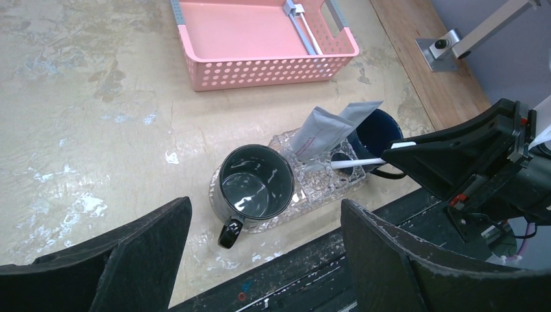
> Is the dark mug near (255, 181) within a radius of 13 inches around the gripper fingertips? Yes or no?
yes
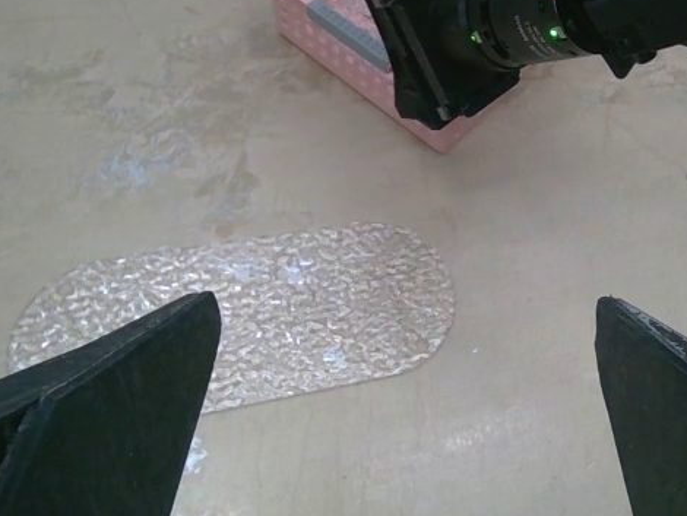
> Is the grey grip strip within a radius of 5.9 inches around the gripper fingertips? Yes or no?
no
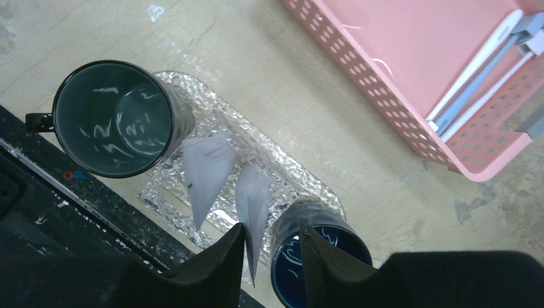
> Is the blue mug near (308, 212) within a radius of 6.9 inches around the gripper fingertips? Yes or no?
yes
